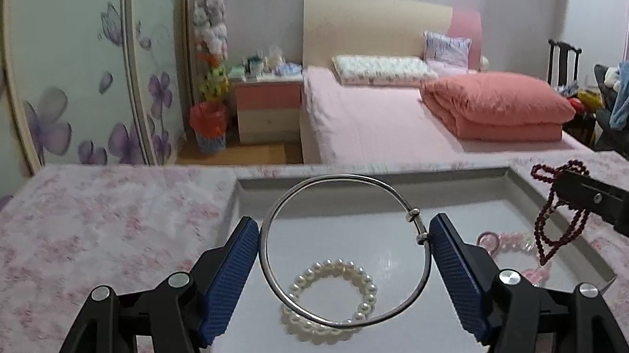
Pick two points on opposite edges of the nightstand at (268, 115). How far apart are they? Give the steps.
Physical span ≈ 46.2 cm
Edges: (267, 75), (269, 142)
Apparent span = √((269 − 267)² + (142 − 75)²) = 67 px
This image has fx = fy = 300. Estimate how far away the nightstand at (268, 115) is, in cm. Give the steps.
Distance from the camera = focal length × physical span / apparent span = 300 × 46.2 / 67 = 206.9 cm
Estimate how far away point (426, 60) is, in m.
2.15
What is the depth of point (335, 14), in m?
2.01
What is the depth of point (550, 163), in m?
0.43
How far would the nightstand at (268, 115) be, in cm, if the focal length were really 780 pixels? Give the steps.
Distance from the camera = focal length × physical span / apparent span = 780 × 46.2 / 67 = 537.9 cm
